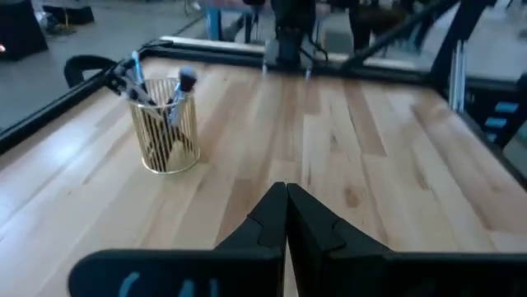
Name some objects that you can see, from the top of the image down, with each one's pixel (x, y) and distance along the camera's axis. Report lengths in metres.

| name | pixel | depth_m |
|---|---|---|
| makeup brush | [183, 90] | 0.310 |
| gold wire cup | [166, 133] | 0.325 |

